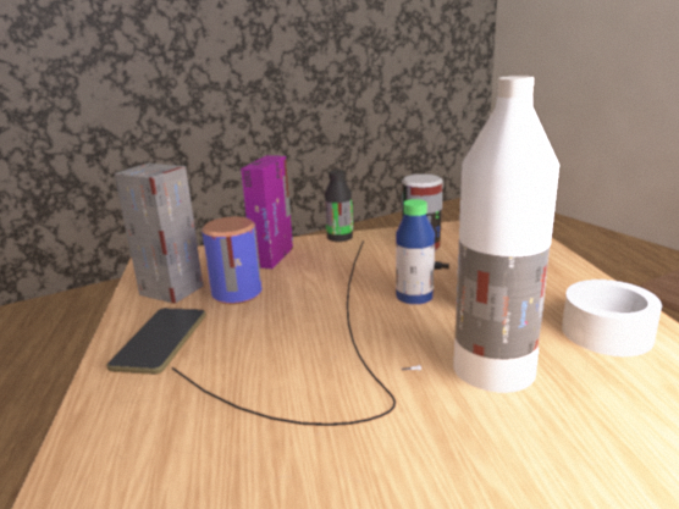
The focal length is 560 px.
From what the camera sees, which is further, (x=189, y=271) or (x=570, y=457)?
(x=189, y=271)

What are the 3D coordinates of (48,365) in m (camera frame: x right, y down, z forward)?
(-1.132, 0.432, 2.157)

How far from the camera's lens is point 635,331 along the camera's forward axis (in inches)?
24.73

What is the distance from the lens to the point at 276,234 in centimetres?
91.5

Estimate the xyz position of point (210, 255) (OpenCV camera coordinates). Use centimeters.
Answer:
(-17.9, 0.2, 77.7)

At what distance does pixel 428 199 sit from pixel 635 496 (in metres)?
0.54

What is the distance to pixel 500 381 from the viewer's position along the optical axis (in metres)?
0.58

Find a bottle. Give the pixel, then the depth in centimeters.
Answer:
[504, 244], 52.6 centimeters

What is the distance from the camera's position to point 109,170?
271.9 cm

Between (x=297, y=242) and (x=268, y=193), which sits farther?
(x=297, y=242)

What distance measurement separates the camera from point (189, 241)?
0.82 metres

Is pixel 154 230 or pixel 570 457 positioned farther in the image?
pixel 154 230

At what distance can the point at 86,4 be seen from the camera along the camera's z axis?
2.46m

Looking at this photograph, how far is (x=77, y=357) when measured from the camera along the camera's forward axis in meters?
2.21

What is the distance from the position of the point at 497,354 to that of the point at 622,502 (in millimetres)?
168

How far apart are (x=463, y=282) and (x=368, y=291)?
265 millimetres

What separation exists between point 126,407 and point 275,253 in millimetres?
384

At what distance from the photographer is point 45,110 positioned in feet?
8.22
